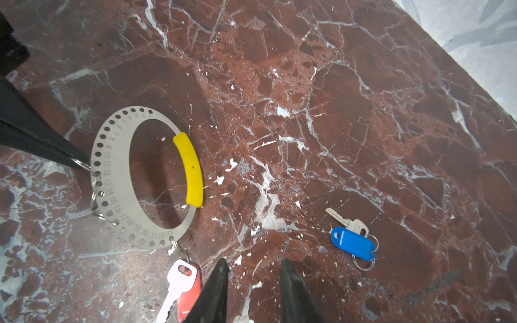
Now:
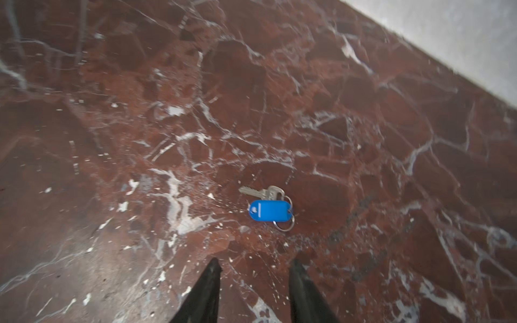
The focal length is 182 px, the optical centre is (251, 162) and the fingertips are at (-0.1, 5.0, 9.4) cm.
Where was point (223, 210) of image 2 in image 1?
[306, 222]
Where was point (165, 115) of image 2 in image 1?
[273, 112]
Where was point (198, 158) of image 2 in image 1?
[293, 163]
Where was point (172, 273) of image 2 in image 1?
[248, 261]
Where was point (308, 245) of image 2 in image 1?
[381, 295]
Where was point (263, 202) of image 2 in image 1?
[347, 231]
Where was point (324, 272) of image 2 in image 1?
out of view
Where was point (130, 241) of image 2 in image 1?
[218, 214]
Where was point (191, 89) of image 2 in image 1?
[300, 98]
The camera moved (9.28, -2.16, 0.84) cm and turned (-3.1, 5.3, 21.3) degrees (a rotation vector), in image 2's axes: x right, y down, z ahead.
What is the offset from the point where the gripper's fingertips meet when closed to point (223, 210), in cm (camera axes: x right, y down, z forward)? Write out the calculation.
Match in image 1: (306, 222)
Lens distortion: small
Without the rotation = (306, 222) rotated by (3.1, -5.3, -21.3) degrees = (303, 190)
Parallax in x = 303 - 223 = 80 px
Pixels from centre = 303 - 251 = 52 px
Depth = (focal length * move right - pixels from centre * move ahead) / parallax = (182 * 9.28 - 52 * 0.84) / 80 = (1688.96 - 43.68) / 80 = 1645.28 / 80 = 20.6 cm
Right of the camera ≈ -3.2 cm
Down from the camera ≈ 5.0 cm
From the fingertips = (right, down, depth) - fingertips = (-3.2, 5.0, 20.6) - (-0.1, 5.0, 9.4) = (-3.1, 0.0, 11.2) cm
Is that point where the fingertips would close? no
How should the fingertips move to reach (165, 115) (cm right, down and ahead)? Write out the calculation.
Match in image 1: (273, 112)
Lens distortion: small
Without the rotation = (273, 112) rotated by (3.1, -5.3, -21.3) degrees = (235, 100)
Parallax in x = 235 - 165 = 70 px
Pixels from centre = 235 - 251 = -16 px
Depth = (focal length * move right - pixels from centre * move ahead) / parallax = (182 * 9.28 - (-16) * 0.84) / 70 = (1688.96 - (-13.44)) / 70 = 1702.4 / 70 = 24.3 cm
Right of the camera ≈ -11.5 cm
Down from the camera ≈ -6.0 cm
From the fingertips = (right, down, depth) - fingertips = (-11.5, -6.0, 24.3) - (-0.1, 5.0, 9.4) = (-11.4, -11.0, 14.9) cm
Is that point where the fingertips would close? no
